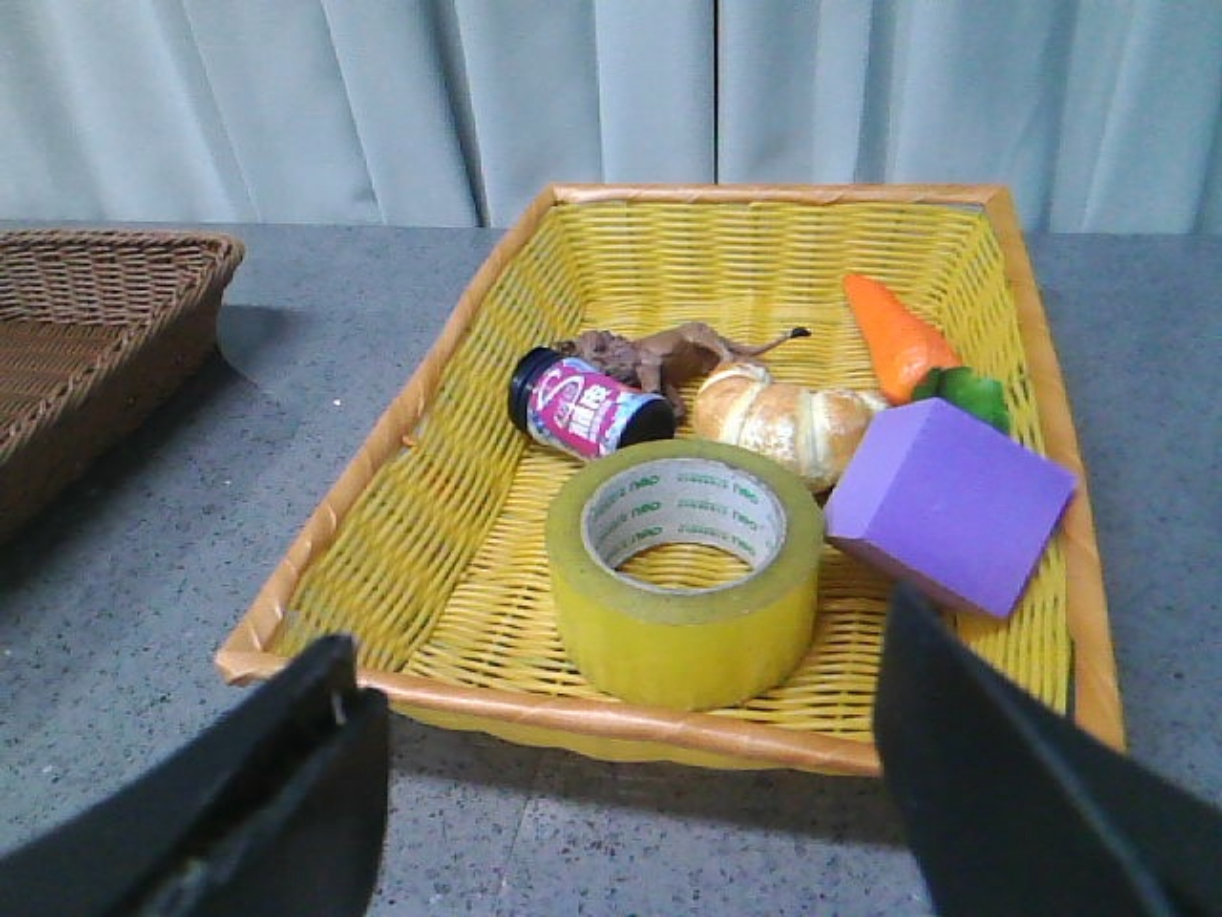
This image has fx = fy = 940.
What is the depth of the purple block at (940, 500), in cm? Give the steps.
Real size ≈ 7.7 cm
Edges: (856, 455), (1039, 554)
Size in pixels = √((1039 - 856)² + (554 - 455)²) = 208 px
Distance = focal length × real size / size in pixels = 940 × 7.7 / 208 = 34.8 cm
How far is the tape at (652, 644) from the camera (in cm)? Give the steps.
Real size ≈ 9.9 cm
Edges: (550, 575), (816, 575)
Size in pixels = 816 - 550 = 266 px
Distance = focal length × real size / size in pixels = 940 × 9.9 / 266 = 35.0 cm
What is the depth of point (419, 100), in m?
0.712
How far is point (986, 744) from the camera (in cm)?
8.7
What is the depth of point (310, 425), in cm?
55.6
